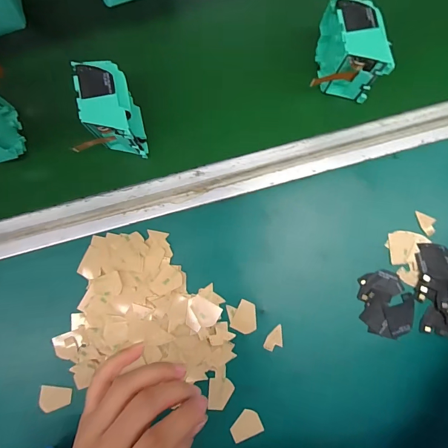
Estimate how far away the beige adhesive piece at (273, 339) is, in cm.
34.1
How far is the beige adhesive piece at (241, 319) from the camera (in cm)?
34.4
